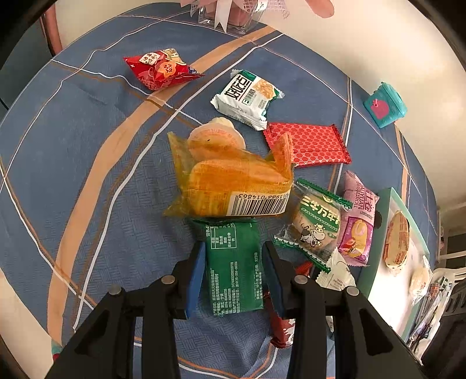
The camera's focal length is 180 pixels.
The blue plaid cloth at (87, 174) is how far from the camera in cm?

12.9 cm

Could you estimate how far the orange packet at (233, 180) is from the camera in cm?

11.5 cm

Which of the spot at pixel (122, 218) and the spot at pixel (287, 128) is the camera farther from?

the spot at pixel (287, 128)

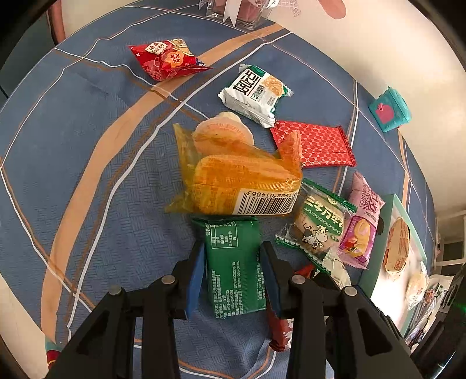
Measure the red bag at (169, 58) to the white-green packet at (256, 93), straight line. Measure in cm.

9.2 cm

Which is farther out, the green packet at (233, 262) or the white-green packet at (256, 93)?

the white-green packet

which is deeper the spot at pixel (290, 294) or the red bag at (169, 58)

the red bag at (169, 58)

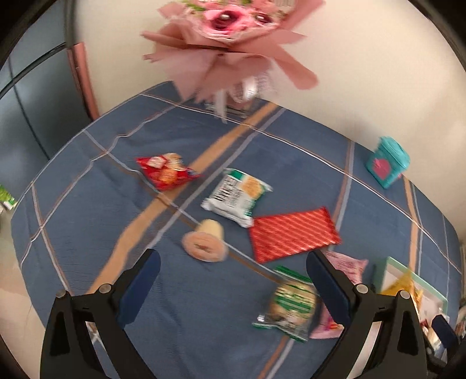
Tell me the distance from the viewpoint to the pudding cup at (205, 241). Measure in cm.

18.1 cm

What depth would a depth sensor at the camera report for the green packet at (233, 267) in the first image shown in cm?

12.0 cm

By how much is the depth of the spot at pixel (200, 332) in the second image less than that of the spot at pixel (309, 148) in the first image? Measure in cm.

6.7 cm

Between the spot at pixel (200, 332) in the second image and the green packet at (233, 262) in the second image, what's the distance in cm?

7.3 cm

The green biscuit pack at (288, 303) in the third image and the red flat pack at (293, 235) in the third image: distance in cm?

8.8 cm

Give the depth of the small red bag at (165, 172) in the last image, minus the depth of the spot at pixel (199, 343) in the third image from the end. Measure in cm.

9.8 cm

